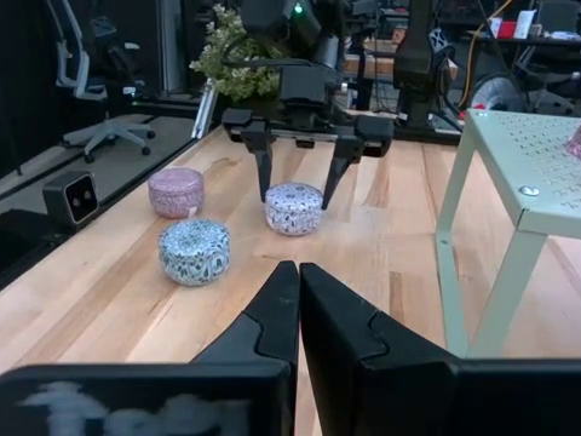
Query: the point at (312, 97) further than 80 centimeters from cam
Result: No
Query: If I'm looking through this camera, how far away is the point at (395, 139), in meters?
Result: Roughly 0.732 meters.
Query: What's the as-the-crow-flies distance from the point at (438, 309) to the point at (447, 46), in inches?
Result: Straight line: 19.4 inches.
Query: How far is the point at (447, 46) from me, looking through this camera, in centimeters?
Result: That's 65.5 centimeters.
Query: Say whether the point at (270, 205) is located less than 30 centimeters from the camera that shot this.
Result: No
